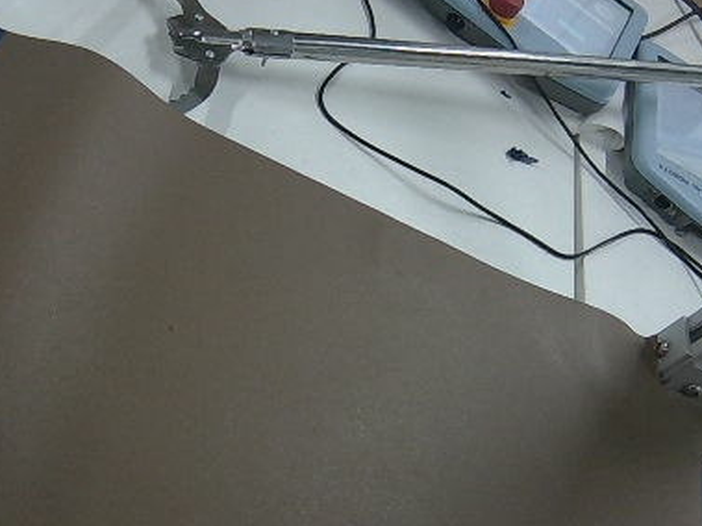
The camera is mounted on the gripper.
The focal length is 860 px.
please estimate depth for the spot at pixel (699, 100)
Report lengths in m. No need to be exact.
0.86
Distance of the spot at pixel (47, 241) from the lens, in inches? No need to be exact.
13
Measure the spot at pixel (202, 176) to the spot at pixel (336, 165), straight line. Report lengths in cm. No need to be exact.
23
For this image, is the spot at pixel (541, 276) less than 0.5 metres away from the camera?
nope
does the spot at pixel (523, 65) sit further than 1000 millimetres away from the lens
nope
